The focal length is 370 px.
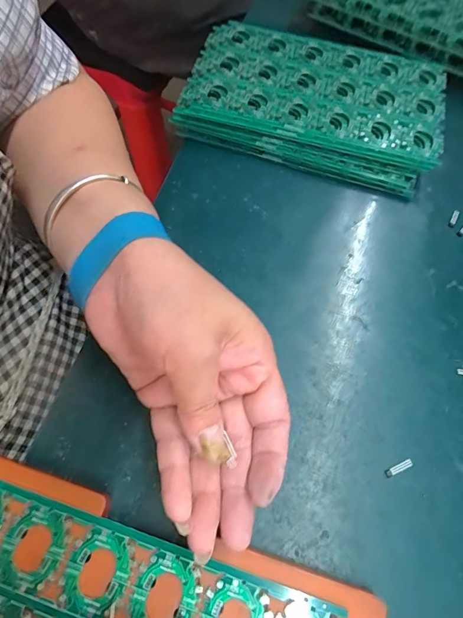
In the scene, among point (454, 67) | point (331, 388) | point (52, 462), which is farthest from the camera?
point (454, 67)

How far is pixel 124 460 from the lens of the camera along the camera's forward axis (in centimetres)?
21.4

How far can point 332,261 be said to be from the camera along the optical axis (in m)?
0.278

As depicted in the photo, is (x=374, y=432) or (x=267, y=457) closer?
(x=267, y=457)

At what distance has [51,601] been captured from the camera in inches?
6.83

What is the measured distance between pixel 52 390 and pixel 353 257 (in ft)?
0.804

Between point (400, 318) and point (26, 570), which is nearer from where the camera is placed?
point (26, 570)

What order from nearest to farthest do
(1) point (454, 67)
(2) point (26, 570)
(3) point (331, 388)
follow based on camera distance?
(2) point (26, 570) → (3) point (331, 388) → (1) point (454, 67)

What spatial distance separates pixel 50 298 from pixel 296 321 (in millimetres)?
186

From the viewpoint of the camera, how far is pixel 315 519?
0.679 ft

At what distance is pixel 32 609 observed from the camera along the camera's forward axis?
0.172m

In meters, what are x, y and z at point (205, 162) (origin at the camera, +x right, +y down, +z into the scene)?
(-0.022, -0.123, 0.313)

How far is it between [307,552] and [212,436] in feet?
0.291

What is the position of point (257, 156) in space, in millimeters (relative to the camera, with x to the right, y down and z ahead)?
(22, -129, 316)

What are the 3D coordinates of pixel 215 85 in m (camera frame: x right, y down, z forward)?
(-0.014, -0.187, 0.312)

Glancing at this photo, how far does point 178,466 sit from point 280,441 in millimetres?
51

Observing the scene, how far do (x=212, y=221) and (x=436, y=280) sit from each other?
0.569ft

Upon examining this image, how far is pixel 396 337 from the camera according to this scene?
25.8 centimetres

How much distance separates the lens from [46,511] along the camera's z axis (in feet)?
0.618

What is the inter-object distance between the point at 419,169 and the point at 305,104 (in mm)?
109

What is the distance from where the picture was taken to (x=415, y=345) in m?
0.256

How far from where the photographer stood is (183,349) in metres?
0.162
